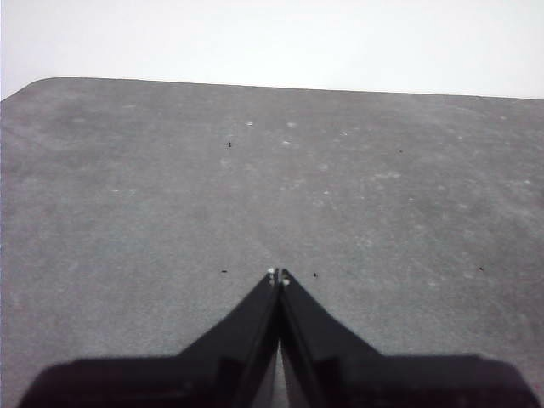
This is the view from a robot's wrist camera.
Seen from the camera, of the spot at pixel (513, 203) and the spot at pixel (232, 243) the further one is the spot at pixel (513, 203).
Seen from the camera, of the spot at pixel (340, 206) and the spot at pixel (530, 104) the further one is the spot at pixel (530, 104).
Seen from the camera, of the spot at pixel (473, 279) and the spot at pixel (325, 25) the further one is the spot at pixel (325, 25).
